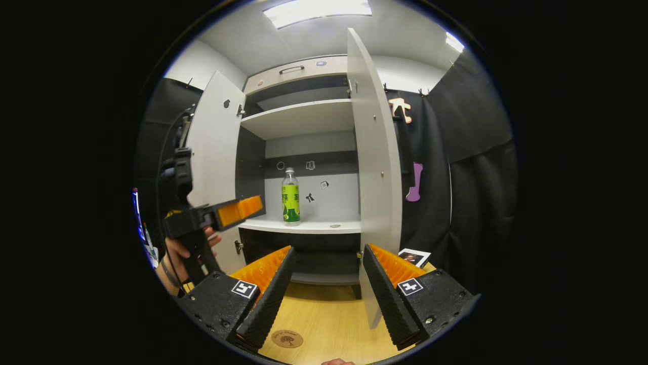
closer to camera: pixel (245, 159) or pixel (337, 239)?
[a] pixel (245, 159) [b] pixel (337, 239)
a

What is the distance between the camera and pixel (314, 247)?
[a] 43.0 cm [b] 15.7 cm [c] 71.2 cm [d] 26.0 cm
c

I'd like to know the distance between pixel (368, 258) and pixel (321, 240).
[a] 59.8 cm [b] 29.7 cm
a

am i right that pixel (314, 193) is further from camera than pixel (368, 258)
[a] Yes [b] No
a

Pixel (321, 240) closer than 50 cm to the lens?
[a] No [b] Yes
a

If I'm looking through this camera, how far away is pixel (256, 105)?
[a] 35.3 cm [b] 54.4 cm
b

